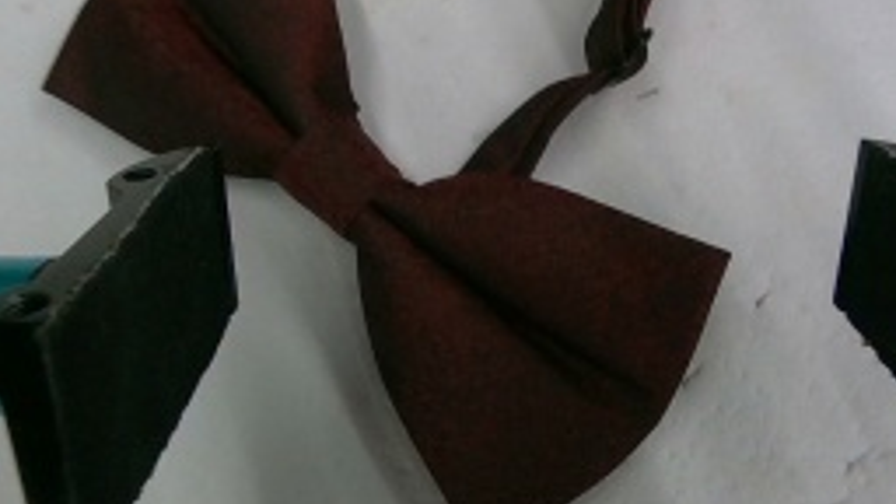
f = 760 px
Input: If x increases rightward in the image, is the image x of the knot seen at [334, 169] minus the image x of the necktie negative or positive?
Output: negative
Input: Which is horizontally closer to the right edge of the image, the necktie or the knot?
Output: the necktie
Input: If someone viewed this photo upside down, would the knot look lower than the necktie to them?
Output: yes
